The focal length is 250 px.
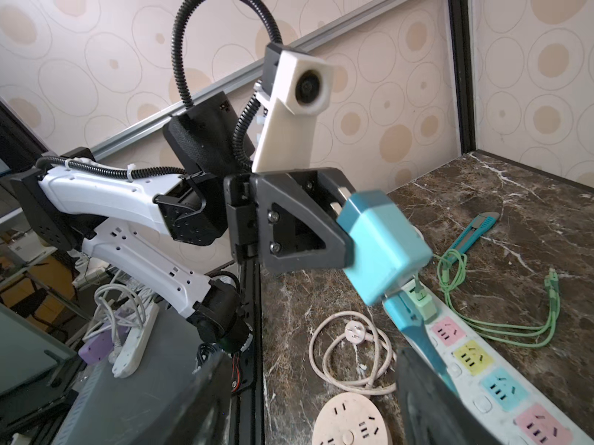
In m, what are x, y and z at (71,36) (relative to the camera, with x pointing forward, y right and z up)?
(0.537, -0.455, 0.354)

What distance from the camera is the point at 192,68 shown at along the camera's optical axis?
22.96 inches

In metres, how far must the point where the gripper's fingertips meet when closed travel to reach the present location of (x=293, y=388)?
0.396

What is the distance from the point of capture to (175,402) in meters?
0.071

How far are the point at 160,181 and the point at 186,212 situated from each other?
0.061m

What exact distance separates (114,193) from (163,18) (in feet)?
1.439

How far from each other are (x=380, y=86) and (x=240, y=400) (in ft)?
2.430

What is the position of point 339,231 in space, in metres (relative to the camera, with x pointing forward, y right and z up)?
(0.131, 0.023, -0.005)

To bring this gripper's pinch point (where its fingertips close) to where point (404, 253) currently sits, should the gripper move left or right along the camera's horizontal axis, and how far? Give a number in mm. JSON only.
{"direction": "right", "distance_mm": 42}

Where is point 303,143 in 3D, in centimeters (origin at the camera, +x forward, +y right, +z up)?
(19.6, 0.6, 5.8)

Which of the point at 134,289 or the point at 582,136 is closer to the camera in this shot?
the point at 582,136

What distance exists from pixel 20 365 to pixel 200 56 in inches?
114.22

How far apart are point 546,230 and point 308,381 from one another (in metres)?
0.496

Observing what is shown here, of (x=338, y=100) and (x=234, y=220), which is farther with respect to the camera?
(x=338, y=100)

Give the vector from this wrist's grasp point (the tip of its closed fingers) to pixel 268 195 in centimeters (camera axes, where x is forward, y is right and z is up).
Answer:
(6.9, -2.3, 6.6)

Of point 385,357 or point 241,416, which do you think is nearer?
point 385,357

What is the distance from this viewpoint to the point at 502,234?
45.8cm

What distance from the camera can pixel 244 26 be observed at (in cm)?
55.9

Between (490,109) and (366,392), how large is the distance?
712 millimetres

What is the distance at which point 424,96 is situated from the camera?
0.677 metres

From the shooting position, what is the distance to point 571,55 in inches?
16.40

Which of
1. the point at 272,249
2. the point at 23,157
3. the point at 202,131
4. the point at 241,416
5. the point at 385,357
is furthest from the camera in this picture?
the point at 23,157

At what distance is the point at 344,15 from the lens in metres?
0.553

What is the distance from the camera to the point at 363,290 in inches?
5.05

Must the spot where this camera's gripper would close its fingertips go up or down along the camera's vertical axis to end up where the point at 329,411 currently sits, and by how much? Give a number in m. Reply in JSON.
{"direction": "down", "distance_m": 0.198}

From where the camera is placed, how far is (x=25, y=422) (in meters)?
0.645

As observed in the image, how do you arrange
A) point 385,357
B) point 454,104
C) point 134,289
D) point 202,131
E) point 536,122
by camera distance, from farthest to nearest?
point 134,289 > point 454,104 > point 536,122 > point 385,357 > point 202,131
